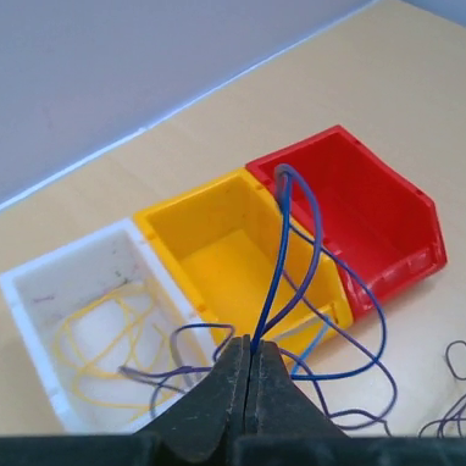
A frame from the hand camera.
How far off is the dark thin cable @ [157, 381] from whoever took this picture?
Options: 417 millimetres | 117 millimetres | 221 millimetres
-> 417 millimetres
